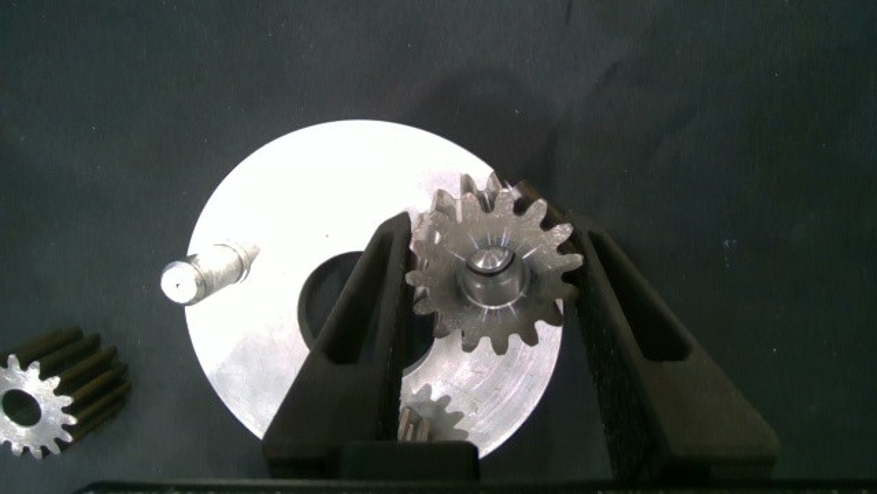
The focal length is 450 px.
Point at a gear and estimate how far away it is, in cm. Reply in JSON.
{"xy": [491, 262], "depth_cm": 10.1}
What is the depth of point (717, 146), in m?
0.142
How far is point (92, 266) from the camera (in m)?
0.173
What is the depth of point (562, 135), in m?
0.146
